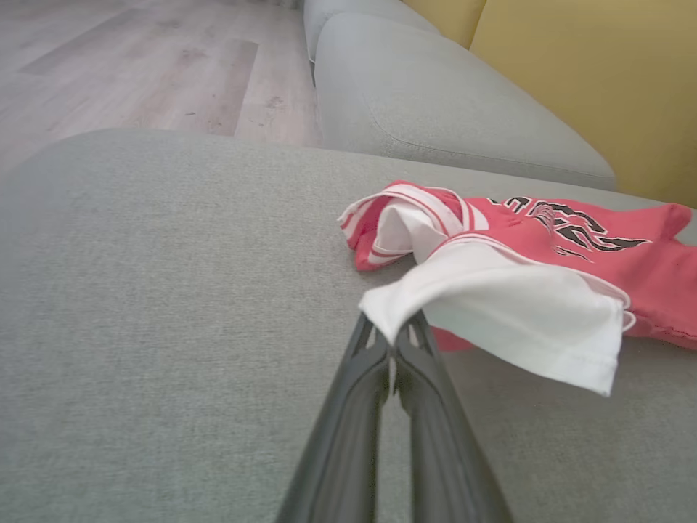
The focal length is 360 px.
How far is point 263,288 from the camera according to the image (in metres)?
0.23

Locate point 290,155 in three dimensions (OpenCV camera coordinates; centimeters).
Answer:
(-6.0, -10.9, 38.2)

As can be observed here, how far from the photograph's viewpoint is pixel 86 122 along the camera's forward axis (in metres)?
1.09

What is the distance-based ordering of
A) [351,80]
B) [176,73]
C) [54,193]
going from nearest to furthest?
[54,193]
[351,80]
[176,73]

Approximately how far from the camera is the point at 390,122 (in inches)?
23.84

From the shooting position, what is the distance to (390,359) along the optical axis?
79mm

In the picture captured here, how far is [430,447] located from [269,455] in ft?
0.42

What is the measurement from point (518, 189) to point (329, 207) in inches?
9.64

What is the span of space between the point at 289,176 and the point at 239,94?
1304 mm

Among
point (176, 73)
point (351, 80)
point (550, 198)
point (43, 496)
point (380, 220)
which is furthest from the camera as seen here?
point (176, 73)

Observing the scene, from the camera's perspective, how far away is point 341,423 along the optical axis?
0.206 ft

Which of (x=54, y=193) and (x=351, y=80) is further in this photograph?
(x=351, y=80)

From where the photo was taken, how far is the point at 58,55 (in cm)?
142.9

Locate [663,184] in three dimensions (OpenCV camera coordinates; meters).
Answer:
(0.638, -0.158, 0.640)

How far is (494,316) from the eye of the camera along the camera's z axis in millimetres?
117

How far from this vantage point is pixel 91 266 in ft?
0.76

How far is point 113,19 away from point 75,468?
2.42 metres

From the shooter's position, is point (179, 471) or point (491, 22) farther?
point (491, 22)

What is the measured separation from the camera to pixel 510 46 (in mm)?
1161

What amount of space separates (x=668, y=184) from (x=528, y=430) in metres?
0.75

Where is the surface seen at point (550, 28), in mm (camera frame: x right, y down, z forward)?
(586, -682, 975)

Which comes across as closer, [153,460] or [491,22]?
[153,460]

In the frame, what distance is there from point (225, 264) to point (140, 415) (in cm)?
10.2
